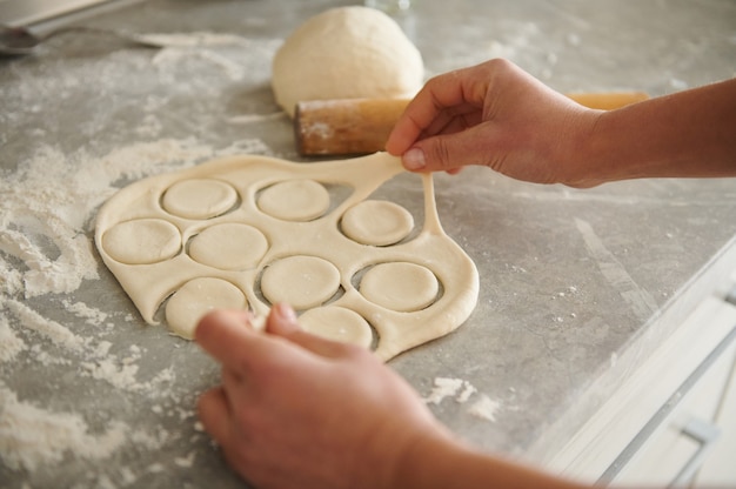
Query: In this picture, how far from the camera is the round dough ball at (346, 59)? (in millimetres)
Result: Roughly 1104 mm.
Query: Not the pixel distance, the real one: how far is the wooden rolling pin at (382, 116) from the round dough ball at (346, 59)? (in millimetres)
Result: I get 87 mm.
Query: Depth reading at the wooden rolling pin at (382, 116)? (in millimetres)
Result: The wooden rolling pin at (382, 116) sits about 1056 mm away.
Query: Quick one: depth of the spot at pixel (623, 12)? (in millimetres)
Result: About 1424 mm.
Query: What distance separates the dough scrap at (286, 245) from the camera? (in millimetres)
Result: 955 mm or so.
